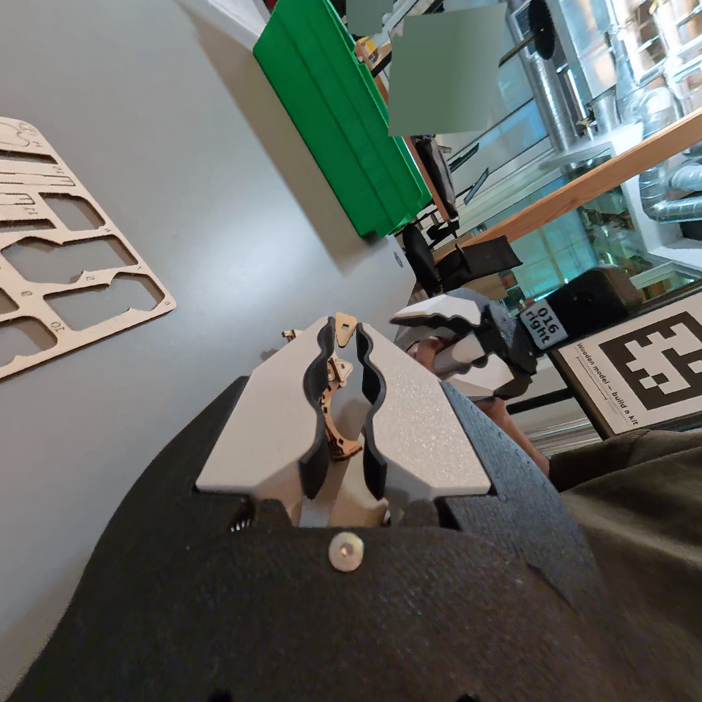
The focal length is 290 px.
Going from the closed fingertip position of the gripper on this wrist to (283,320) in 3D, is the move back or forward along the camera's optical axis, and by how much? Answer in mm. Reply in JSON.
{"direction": "forward", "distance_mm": 58}

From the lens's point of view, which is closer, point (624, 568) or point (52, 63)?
point (52, 63)

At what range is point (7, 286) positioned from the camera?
9.5 centimetres

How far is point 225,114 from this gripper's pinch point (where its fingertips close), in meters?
0.247

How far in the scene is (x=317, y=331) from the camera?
0.119 metres

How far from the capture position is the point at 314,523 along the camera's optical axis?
6.37 inches

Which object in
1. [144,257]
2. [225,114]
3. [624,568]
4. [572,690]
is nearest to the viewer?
[572,690]

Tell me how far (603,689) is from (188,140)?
0.954 feet

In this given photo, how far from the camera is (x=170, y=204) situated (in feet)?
0.554

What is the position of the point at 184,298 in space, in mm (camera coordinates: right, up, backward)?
(-86, 27, -152)

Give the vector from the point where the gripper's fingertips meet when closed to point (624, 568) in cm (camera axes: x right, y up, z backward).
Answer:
(18.7, -16.3, -4.8)

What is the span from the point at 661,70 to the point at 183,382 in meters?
4.798

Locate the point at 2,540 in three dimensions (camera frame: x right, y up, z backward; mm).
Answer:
(-92, -50, -77)

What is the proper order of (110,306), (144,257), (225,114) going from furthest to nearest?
(225,114) → (144,257) → (110,306)

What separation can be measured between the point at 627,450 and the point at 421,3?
656.8 cm

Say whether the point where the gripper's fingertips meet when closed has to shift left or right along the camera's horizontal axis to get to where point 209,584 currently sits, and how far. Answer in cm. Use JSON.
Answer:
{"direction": "left", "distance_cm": 2.2}

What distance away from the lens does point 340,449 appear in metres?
0.195

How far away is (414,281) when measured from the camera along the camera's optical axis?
24.56 inches

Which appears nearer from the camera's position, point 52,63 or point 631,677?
point 631,677

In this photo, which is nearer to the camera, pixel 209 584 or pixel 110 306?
pixel 209 584

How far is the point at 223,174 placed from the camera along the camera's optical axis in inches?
8.78

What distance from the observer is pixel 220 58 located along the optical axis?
29.5 centimetres

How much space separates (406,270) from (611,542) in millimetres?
495

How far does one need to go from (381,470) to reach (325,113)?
1.487 feet

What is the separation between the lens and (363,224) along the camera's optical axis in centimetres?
42.5

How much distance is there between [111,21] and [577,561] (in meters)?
0.343

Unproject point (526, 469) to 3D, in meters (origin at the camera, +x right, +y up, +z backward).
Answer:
(0.040, -0.027, -0.068)
